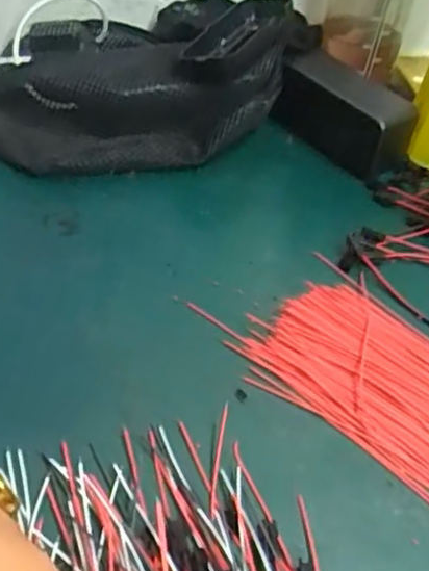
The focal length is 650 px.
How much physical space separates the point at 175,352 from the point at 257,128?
228mm

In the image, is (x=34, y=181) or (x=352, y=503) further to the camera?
(x=34, y=181)

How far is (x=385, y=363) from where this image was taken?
38.3 cm

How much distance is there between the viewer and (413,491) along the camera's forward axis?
13.22 inches

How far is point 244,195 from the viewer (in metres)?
0.509

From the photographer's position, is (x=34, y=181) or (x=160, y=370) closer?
(x=160, y=370)

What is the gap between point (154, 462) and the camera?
332mm

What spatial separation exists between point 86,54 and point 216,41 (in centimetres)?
10.9

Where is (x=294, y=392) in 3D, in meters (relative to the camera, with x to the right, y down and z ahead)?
(0.046, 0.062, 0.374)

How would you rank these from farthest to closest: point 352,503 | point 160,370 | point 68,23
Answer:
point 68,23, point 160,370, point 352,503

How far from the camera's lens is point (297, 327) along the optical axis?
1.312 feet

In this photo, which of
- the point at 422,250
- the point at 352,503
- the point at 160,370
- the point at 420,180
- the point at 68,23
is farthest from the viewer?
the point at 68,23

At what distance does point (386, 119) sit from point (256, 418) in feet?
0.899

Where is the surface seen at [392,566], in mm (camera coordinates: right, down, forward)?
(85, 134, 303)

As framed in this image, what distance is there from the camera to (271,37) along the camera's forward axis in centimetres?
52.3

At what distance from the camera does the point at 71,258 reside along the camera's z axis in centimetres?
45.6

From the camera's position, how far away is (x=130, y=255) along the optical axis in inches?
18.11

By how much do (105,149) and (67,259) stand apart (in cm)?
11.2

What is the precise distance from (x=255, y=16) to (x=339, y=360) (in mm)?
333

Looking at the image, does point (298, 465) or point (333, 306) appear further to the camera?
point (333, 306)

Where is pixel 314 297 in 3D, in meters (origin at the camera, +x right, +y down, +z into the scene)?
(0.064, 0.008, 0.415)

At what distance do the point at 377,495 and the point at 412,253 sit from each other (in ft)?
0.663

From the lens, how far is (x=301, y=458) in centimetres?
34.4
